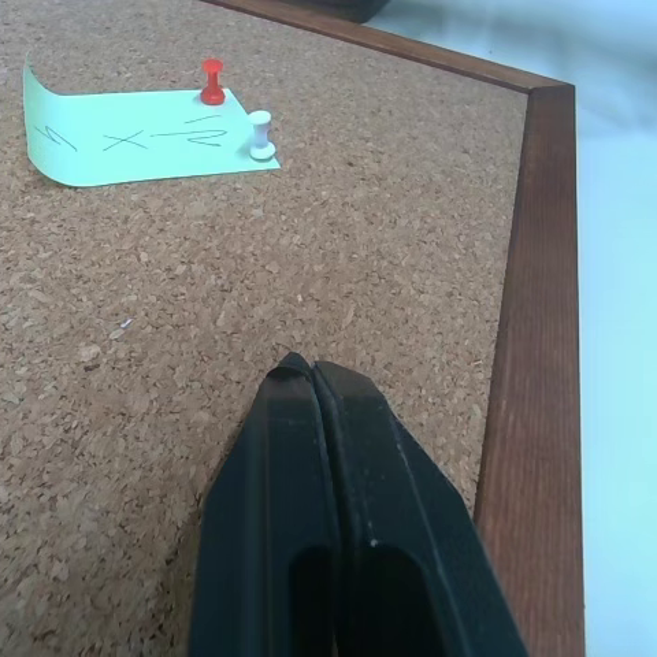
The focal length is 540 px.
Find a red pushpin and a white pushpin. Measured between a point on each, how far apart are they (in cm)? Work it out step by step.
Red pushpin: at (214, 82), depth ≈ 17.6 cm
White pushpin: at (260, 136), depth ≈ 15.5 cm
Difference across the image ≈ 3.0 cm
Depth difference = 17.6 − 15.5 = 2.1 cm
Straight-line distance = √(difference across the image² + depth difference²) = √(3.0² + 2.1²) = 3.7 cm
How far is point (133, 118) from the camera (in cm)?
16.7
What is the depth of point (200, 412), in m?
0.102
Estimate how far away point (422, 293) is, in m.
0.132
